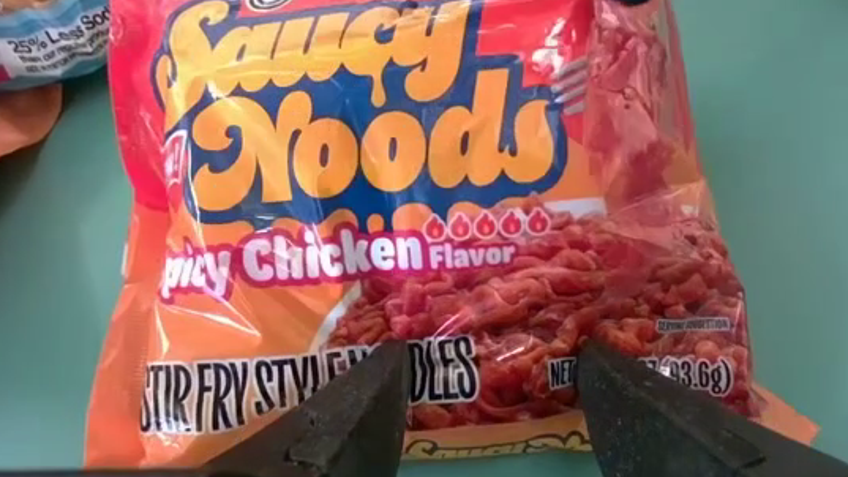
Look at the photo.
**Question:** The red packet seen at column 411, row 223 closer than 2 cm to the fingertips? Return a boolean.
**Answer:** false

